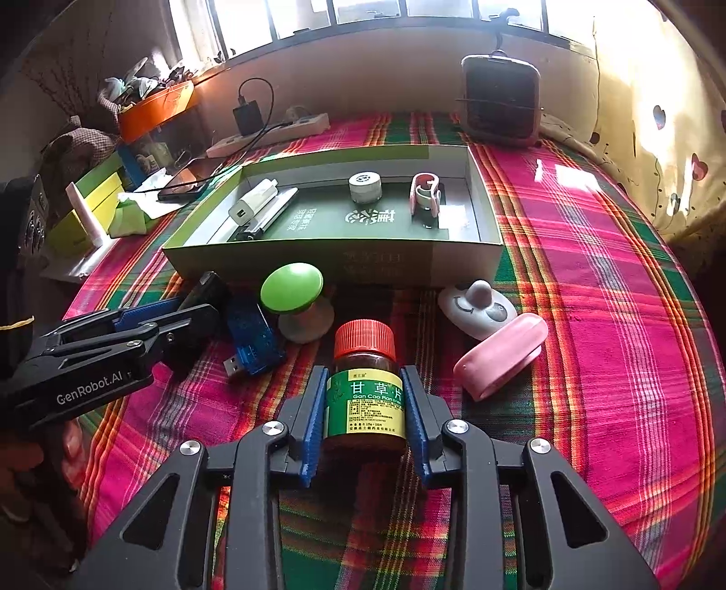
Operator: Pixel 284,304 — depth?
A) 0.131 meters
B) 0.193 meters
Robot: A
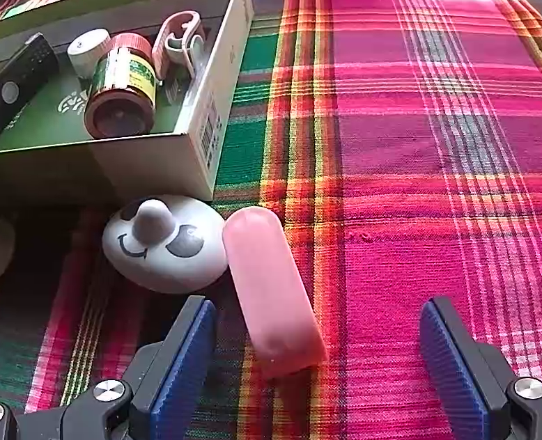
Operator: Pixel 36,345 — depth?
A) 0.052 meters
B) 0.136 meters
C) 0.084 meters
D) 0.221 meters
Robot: B
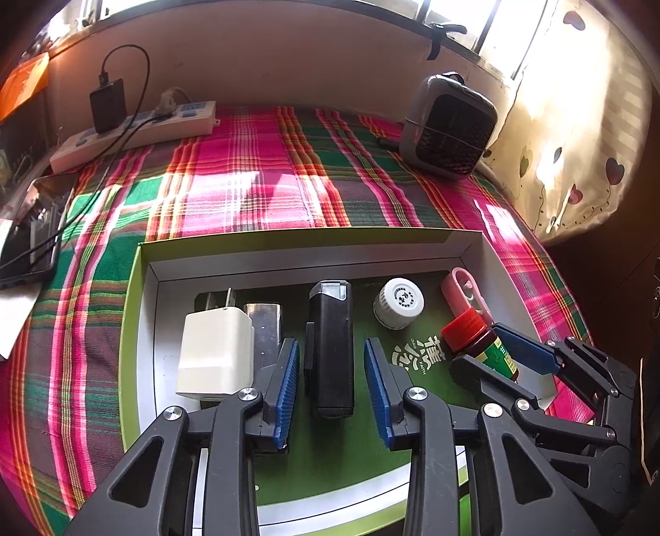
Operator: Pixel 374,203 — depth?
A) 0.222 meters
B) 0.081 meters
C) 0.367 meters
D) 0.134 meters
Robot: A
